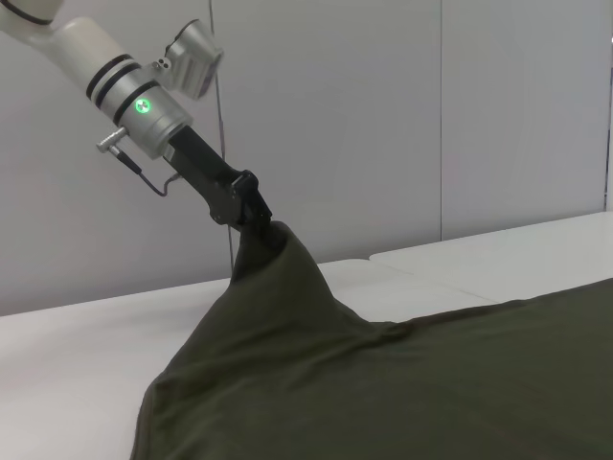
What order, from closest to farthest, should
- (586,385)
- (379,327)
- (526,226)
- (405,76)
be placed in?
1. (586,385)
2. (379,327)
3. (405,76)
4. (526,226)

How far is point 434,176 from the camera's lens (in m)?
1.03

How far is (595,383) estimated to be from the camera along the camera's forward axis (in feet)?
1.51

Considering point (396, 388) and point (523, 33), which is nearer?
point (396, 388)

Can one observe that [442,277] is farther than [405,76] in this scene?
No

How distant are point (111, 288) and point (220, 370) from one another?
1.240 feet

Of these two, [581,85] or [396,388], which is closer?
[396,388]

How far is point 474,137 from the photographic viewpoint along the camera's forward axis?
3.446 feet

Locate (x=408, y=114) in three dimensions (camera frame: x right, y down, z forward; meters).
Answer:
(0.163, -0.198, 0.985)

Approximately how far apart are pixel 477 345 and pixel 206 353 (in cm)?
25.2

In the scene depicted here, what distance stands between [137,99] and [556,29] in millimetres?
829

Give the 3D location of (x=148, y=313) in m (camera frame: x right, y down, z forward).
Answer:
(-0.196, 0.099, 0.699)

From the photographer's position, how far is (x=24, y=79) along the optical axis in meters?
0.74

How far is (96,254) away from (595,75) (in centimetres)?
96.0

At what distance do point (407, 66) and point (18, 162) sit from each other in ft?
1.99

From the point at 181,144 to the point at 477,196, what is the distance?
0.66 m

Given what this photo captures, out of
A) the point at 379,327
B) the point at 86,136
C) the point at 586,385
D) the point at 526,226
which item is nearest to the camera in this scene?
the point at 586,385

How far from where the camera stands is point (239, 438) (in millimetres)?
400

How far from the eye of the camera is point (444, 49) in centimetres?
99.1

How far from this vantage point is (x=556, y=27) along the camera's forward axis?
1.07 meters

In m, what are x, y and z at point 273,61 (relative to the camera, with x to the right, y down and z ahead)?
(-0.058, -0.254, 0.871)

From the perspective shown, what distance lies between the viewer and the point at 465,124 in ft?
3.40

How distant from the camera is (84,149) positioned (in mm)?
785
